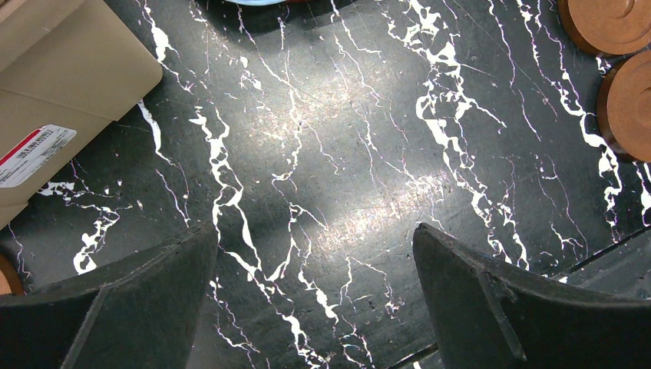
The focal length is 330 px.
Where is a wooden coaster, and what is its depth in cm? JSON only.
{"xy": [625, 91], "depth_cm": 31.7}
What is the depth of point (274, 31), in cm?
28.2
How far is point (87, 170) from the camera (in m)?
0.268
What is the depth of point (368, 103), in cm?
29.5
